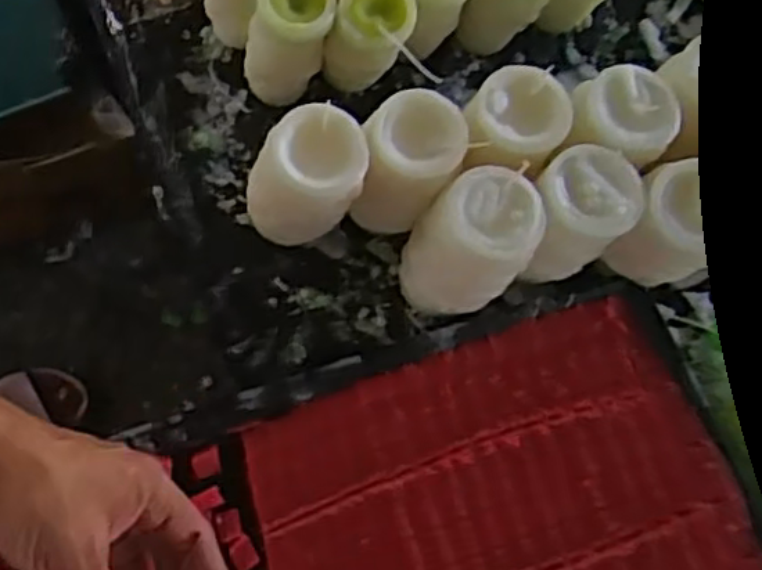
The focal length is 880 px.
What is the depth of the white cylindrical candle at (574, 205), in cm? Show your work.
Edges: (578, 144), (578, 273)
Actual size: about 8.3 cm
Apparent size = 273 - 144 = 129 px
Depth = focal length * actual size / apparent size = 880 * 8.3 / 129 = 56.6 cm
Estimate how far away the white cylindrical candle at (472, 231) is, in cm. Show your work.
Edges: (526, 178), (417, 312)
Actual size: about 11.1 cm
Apparent size = sqrt((526 - 417)^2 + (312 - 178)^2) = 173 px
Depth = focal length * actual size / apparent size = 880 * 11.1 / 173 = 56.5 cm
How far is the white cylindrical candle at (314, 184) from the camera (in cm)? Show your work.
Edges: (307, 104), (307, 245)
Actual size: about 9.3 cm
Apparent size = 245 - 104 = 141 px
Depth = focal length * actual size / apparent size = 880 * 9.3 / 141 = 58.0 cm
